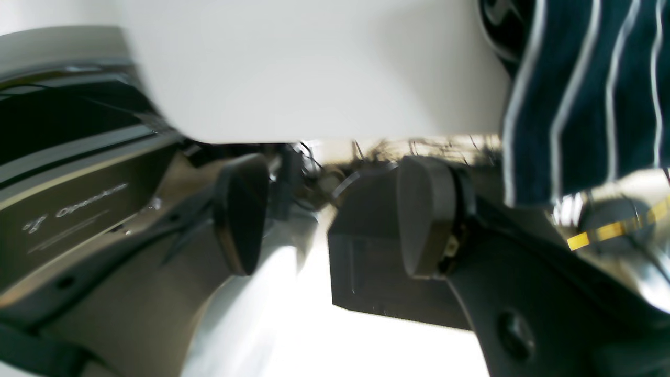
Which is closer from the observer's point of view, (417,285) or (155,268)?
(155,268)

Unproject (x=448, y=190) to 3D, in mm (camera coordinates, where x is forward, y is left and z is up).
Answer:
(79, -30, 0)

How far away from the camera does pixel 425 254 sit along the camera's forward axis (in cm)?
8.3

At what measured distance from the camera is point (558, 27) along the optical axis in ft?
0.51

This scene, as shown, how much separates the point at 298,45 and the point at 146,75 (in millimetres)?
159

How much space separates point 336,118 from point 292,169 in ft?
1.67

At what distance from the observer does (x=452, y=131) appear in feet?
0.67

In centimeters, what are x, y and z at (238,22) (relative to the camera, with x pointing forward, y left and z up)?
(21.8, 7.9, 13.1)

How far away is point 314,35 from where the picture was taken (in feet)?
0.68

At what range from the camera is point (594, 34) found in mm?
153

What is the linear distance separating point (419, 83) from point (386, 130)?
1.58 inches

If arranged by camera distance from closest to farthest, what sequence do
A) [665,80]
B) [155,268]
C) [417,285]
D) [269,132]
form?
[155,268], [665,80], [269,132], [417,285]

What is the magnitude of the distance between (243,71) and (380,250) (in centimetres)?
45.6

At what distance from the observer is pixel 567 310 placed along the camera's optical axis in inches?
2.10

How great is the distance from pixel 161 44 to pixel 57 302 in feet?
0.88

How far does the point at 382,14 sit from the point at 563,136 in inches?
5.55

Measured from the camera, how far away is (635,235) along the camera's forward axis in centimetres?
77.5

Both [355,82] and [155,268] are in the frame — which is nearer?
[155,268]

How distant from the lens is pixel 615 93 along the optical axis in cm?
16.7

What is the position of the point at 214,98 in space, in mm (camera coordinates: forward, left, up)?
(252, 112, 83)

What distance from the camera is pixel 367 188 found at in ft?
2.48

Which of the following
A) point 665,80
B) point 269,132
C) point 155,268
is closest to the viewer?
point 155,268

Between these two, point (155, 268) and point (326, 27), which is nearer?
point (155, 268)
